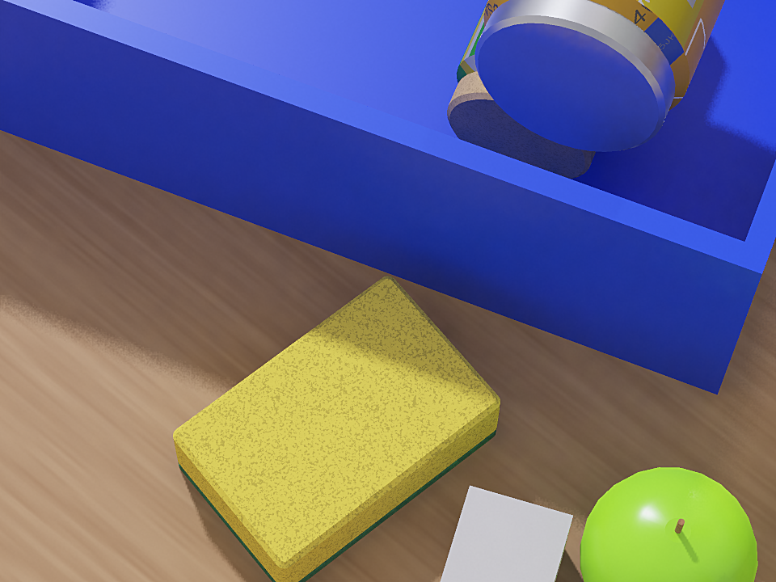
3D dist the sponge at pixel <337, 432> to the spot at <540, 65> - 16.3 cm
range to the sponge at pixel <337, 432> - 94.6 cm
est. distance the spot at <130, 290> to the spot at <702, 79> - 26.0 cm
the spot at <702, 79> distance to camera - 104.9 cm
the spot at <130, 290> camera distance - 100.9 cm
the spot at <540, 65> z distance from camera - 90.6 cm
3D dist the spot at <249, 254> to the spot at <549, 6> - 19.5 cm
Euclidean the spot at <376, 380>–the spot at <8, 94> - 19.6 cm
